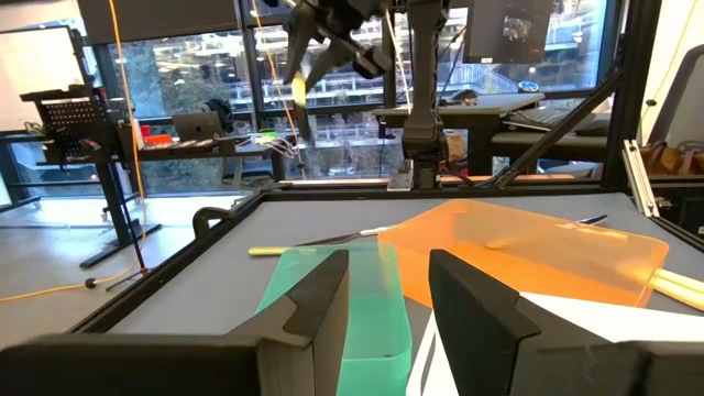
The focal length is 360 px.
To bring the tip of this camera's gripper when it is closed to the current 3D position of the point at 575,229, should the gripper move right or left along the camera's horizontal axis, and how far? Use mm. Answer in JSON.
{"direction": "right", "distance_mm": 258}

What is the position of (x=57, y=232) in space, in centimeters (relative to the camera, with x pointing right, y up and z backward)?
(-264.8, -27.5, -313.4)

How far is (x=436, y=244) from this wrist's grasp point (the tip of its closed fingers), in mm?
421

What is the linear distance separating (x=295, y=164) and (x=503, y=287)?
7.954 feet

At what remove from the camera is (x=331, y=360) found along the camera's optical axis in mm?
76

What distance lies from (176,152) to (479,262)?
213.1 cm

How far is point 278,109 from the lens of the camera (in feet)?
11.50

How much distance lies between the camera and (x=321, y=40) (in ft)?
1.40

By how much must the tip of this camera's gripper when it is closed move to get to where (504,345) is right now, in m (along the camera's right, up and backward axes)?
(0.016, -0.006, 0.047)

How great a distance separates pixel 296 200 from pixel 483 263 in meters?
0.46

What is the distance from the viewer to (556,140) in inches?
27.04

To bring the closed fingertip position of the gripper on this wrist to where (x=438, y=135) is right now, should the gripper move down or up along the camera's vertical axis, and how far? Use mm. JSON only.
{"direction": "up", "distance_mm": 148}

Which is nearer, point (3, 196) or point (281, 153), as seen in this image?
point (281, 153)

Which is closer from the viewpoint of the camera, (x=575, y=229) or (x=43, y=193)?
(x=575, y=229)

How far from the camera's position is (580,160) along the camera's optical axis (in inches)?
35.70

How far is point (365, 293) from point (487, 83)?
2.86 metres

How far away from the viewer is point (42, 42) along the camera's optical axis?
9.623 ft

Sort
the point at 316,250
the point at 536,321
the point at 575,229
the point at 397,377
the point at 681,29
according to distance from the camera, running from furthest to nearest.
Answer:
the point at 681,29
the point at 575,229
the point at 316,250
the point at 397,377
the point at 536,321

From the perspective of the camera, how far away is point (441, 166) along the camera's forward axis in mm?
779

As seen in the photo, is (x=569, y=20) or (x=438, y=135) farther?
(x=569, y=20)

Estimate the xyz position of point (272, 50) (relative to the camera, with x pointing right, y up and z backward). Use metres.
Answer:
(-0.780, 1.422, -3.327)

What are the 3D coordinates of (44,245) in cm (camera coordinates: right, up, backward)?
(-254.3, -36.1, -288.1)

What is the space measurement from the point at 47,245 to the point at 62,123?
136.8 centimetres

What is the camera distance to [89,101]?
6.641 ft

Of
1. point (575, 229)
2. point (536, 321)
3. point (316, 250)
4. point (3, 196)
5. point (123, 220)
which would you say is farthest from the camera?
point (3, 196)

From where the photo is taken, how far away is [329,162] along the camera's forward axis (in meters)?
3.50

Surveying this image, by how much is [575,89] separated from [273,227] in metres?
3.55
